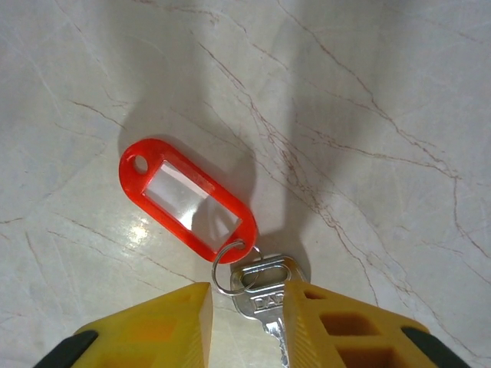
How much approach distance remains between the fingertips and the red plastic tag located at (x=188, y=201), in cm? Approximately 1.6 centimetres.
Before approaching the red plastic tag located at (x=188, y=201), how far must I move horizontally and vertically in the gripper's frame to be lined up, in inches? The gripper should go 0.7 inches to the left and 1.0 inches up.
